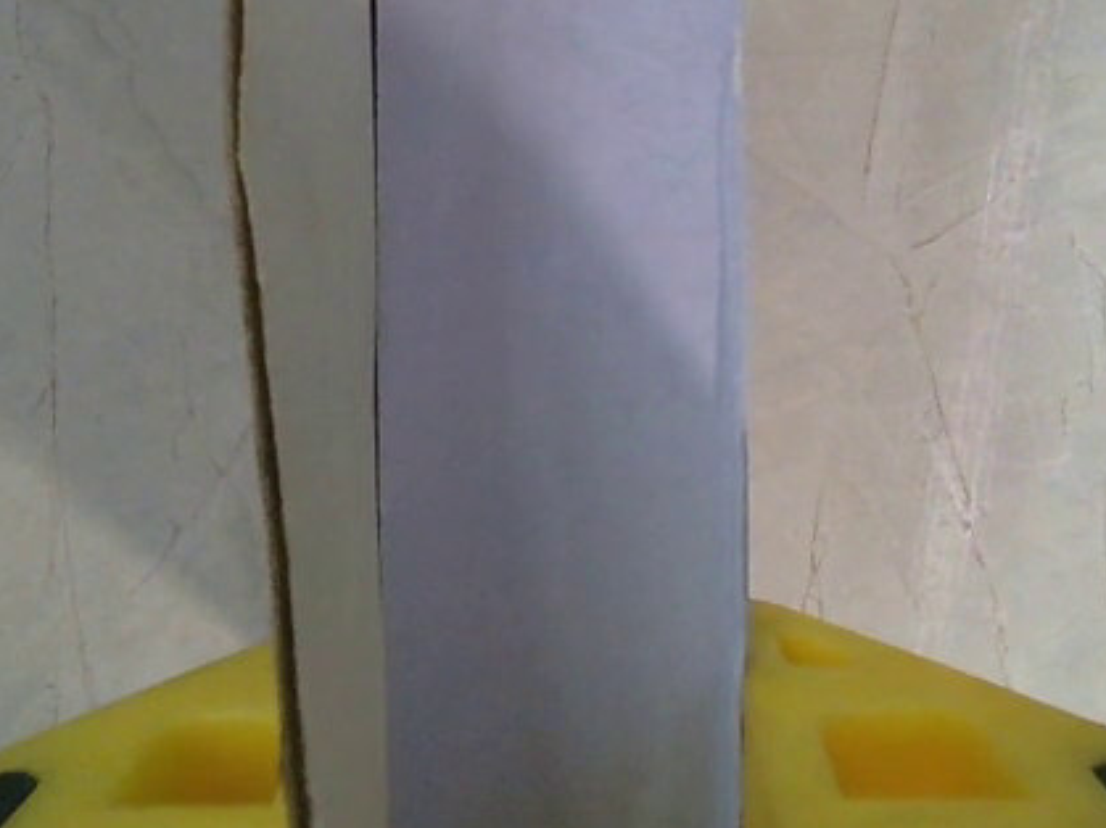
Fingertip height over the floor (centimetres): 12.0
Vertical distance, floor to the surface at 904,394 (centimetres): 0.0
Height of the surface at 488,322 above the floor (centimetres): 14.6
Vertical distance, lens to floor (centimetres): 21.5
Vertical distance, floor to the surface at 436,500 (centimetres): 14.6
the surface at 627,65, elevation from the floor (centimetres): 14.4
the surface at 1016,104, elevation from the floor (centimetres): 0.0
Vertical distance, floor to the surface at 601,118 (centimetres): 14.4
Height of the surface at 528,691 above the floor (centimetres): 14.6
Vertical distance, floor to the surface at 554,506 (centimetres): 14.6
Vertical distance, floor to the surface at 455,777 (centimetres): 14.6
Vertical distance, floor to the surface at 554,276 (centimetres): 14.5
